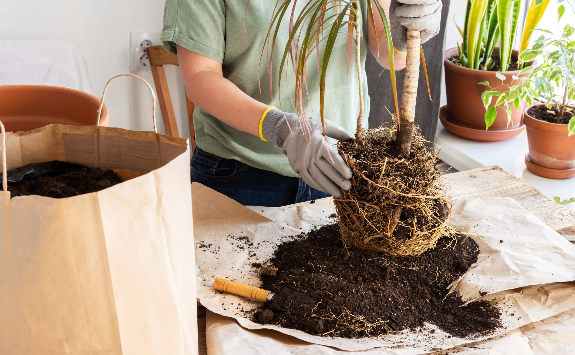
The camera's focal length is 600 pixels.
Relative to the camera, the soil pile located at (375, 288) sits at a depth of 965 mm.
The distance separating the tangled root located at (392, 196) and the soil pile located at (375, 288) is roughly 149 mm.
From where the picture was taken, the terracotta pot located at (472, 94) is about 1759 mm away.
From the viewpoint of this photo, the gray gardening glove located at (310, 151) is 1052 mm away.
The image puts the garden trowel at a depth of 939 mm.
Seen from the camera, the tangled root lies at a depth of 980 mm.
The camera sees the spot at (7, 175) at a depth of 792 mm.
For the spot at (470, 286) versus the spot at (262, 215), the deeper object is the spot at (262, 215).
